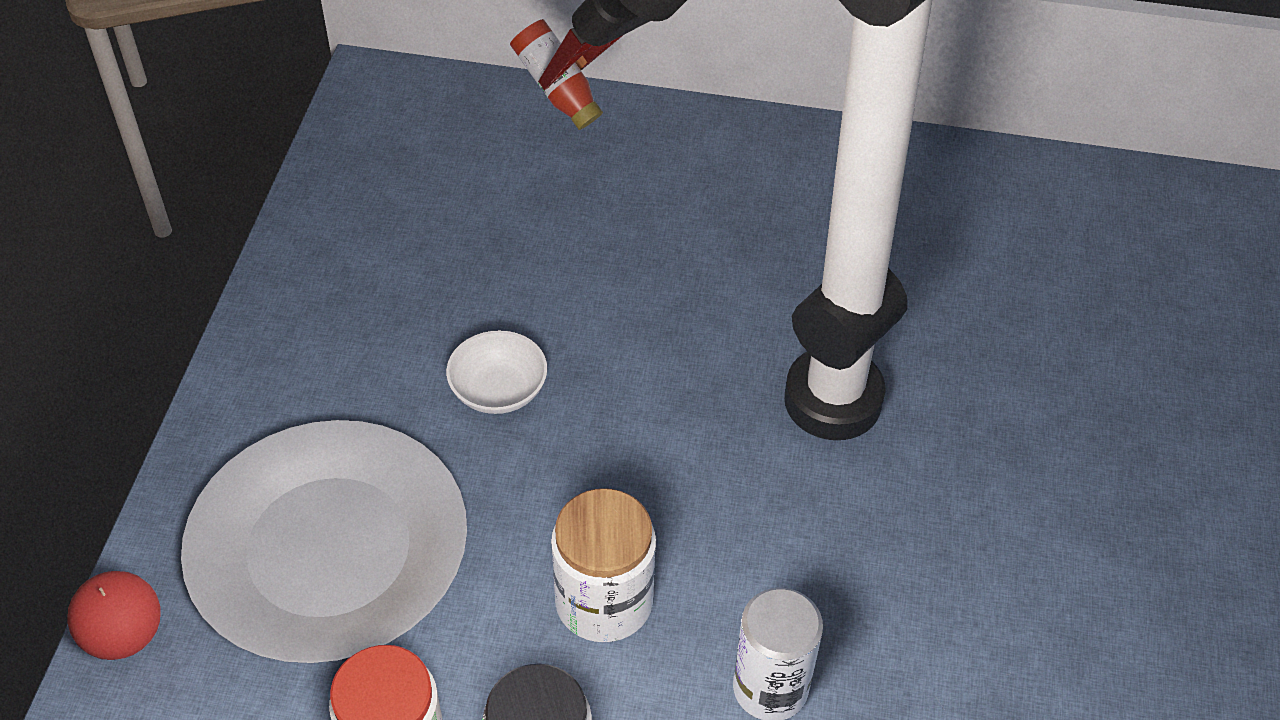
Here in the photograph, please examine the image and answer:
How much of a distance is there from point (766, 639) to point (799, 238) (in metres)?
0.57

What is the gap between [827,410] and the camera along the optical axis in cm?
148.0

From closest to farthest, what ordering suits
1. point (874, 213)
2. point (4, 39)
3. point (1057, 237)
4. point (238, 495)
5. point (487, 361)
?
point (874, 213)
point (238, 495)
point (487, 361)
point (1057, 237)
point (4, 39)

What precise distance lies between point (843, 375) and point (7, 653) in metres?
1.25

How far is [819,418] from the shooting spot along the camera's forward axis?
4.845 ft

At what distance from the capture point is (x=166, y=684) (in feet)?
4.36

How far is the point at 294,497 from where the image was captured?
1445mm

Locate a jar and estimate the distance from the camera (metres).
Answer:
[603,565], 1.265 metres

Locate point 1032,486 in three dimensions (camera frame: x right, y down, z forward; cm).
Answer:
(37.8, 12.2, 147.0)

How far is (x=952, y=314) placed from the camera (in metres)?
1.60

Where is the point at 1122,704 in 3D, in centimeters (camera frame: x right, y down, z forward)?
(42.0, 30.0, 133.1)

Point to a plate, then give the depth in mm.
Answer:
(324,541), 1416 mm

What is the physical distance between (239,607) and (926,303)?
29.88 inches

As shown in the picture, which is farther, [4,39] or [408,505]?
[4,39]

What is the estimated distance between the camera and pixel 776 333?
5.195ft

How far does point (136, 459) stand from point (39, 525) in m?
0.16

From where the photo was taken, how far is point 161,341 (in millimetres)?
2368

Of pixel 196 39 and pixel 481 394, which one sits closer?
pixel 481 394

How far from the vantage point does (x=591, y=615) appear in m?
1.32
